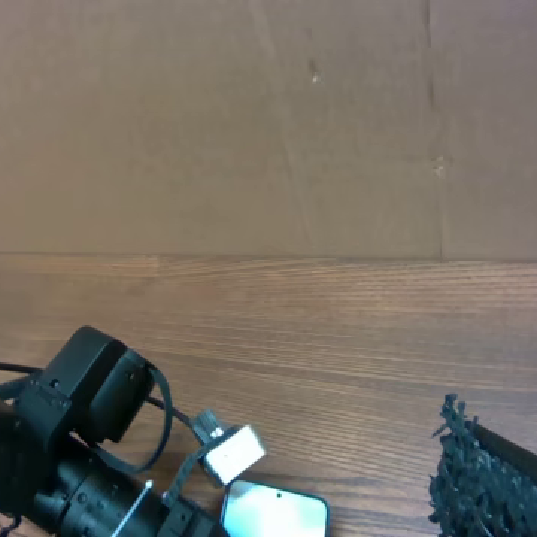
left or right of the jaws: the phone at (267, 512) Right.
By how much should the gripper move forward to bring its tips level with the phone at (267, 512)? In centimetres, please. 17.2 cm.
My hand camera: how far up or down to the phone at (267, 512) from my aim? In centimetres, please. Down: 23.5 cm.
